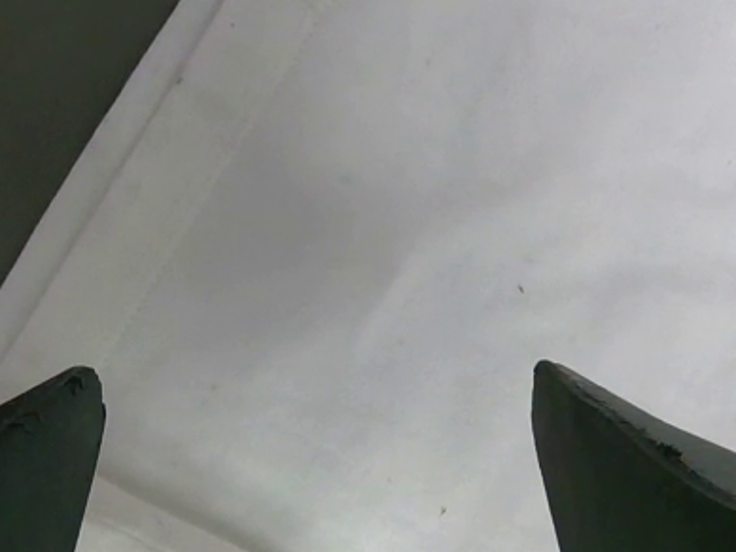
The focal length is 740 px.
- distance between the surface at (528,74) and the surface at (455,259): 2.1 in
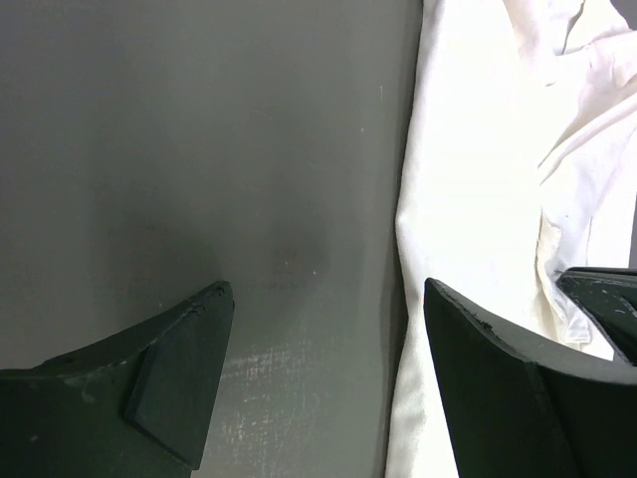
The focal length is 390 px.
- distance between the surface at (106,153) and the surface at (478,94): 7.0 in
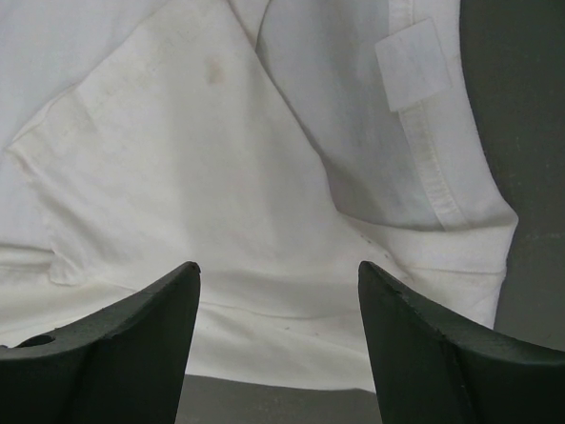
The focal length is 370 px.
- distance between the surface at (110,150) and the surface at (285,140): 4.3 in
